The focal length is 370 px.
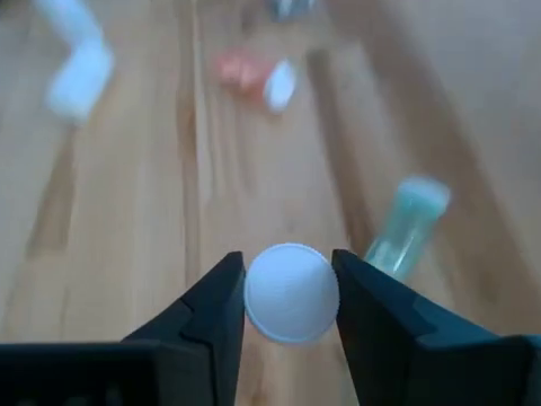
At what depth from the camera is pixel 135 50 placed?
0.32m

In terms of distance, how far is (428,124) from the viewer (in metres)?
0.24

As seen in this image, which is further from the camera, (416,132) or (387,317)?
(416,132)

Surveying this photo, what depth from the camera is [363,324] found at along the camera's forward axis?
79 mm

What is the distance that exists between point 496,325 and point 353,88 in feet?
0.57

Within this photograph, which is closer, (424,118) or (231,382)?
(231,382)

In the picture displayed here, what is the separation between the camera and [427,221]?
20.2 cm

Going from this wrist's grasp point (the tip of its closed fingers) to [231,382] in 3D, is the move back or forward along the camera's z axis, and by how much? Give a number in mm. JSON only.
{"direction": "back", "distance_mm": 29}

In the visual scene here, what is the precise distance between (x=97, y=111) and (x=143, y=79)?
0.05 metres

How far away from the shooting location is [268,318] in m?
0.09

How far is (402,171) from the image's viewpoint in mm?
232

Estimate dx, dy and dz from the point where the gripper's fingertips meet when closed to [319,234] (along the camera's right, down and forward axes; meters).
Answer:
(0.023, 0.000, 0.110)

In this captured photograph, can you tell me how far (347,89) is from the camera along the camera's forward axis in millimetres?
268

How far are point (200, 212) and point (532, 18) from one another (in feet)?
0.93

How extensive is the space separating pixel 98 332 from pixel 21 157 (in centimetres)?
16.7

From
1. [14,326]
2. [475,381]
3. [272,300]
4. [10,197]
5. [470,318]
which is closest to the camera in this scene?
[475,381]

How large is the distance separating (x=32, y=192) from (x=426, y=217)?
0.27 meters

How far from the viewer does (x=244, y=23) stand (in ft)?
1.05

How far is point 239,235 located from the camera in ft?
0.74

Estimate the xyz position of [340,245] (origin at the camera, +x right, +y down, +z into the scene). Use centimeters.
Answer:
(4.1, 2.5, 21.5)

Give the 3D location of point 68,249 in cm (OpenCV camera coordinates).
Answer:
(-13.6, 3.1, 23.8)

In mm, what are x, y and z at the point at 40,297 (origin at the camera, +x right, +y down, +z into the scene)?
(-147, 60, 224)

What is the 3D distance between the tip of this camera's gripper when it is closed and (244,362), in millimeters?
108

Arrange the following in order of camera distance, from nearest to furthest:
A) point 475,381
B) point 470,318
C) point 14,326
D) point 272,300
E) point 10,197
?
point 475,381 → point 272,300 → point 470,318 → point 14,326 → point 10,197

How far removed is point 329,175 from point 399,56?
0.380 feet

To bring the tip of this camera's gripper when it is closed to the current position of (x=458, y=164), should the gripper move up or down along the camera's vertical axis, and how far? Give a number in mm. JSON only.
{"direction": "up", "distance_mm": 43}

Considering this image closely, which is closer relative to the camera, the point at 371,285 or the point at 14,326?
the point at 371,285
